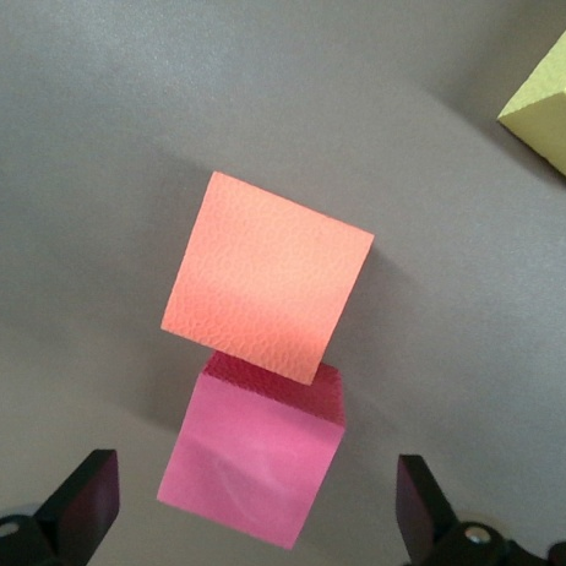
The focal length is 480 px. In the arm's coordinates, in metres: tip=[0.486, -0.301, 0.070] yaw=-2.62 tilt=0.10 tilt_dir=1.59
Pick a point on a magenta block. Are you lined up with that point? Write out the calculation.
Magenta block: at (261, 434)
Spot straight below the gripper: (264, 450)
Offset right in the image ≈ -0.001 m
Offset up in the image ≈ 0.006 m
Image right, in the arm's axes = (cos(yaw), sin(yaw)) = (cos(-2.62), sin(-2.62)) = (-0.867, -0.498)
Image up, in the arm's axes = (-sin(yaw), cos(yaw)) = (0.498, -0.867)
Move = offset right × image right + offset up × image up = -0.001 × (-0.867, -0.498) + 0.006 × (0.498, -0.867) = (0.004, -0.005) m
Target = tip + move = (0.486, -0.301) + (0.004, -0.005) = (0.490, -0.306) m
Length of the move = √(0.004² + (-0.005)²) = 0.006 m
Lined up (within 0.02 m)? 0.006 < 0.02, so yes
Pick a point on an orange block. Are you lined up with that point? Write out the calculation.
Orange block: at (268, 270)
Spot straight below the gripper: (264, 450)
Offset right in the image ≈ 0.004 m
Offset up in the image ≈ 0.071 m
Image right, in the arm's axes = (cos(yaw), sin(yaw)) = (cos(-2.62), sin(-2.62)) = (-0.867, -0.498)
Image up, in the arm's axes = (-sin(yaw), cos(yaw)) = (0.498, -0.867)
Move = offset right × image right + offset up × image up = 0.004 × (-0.867, -0.498) + 0.071 × (0.498, -0.867) = (0.032, -0.064) m
Target = tip + move = (0.486, -0.301) + (0.032, -0.064) = (0.518, -0.365) m
Length of the move = √(0.032² + (-0.064)²) = 0.072 m
Lined up (within 0.02 m)? 0.072 ≥ 0.02, so no
